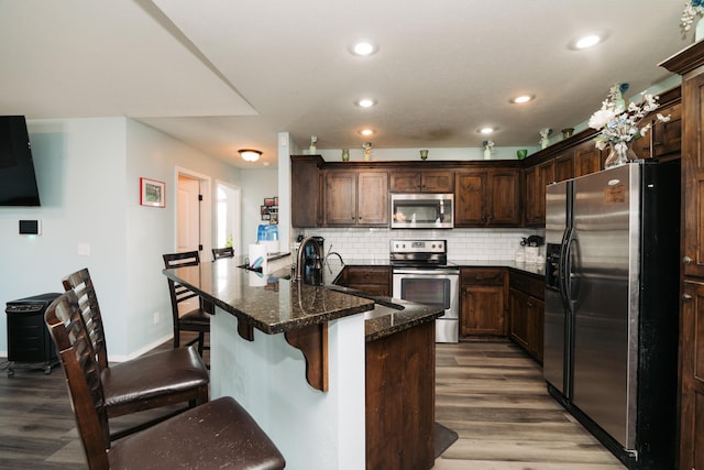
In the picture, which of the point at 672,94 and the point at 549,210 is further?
the point at 549,210

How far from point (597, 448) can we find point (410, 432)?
1359 mm

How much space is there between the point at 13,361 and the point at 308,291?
3.48m

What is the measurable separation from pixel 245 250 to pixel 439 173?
3.86 meters

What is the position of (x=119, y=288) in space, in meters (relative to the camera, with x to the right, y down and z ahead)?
(-2.36, 0.55, 3.35)

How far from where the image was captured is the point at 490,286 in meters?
3.85

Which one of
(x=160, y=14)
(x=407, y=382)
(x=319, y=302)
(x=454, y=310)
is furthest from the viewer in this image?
(x=454, y=310)

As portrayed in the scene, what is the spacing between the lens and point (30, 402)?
2.46 meters

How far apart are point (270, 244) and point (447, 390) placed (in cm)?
190

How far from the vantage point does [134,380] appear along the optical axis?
1.43 m

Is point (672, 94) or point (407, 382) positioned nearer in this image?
point (407, 382)

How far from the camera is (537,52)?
2084 millimetres

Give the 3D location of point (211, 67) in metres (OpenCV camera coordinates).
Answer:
(-1.04, -1.24, 2.45)

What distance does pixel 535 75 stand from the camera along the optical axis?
7.88 ft

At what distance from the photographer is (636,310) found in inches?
69.9

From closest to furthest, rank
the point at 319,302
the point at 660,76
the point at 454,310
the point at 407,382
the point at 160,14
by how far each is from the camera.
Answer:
the point at 319,302
the point at 407,382
the point at 160,14
the point at 660,76
the point at 454,310

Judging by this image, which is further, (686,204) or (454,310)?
(454,310)

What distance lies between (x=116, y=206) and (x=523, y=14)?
147 inches

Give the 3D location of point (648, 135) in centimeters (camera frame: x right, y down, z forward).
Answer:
(187, -63, 209)

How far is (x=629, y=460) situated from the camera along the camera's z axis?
70.2 inches

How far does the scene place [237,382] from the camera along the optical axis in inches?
65.7

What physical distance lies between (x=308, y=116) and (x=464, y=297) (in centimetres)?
265

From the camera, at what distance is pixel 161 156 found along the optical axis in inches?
151
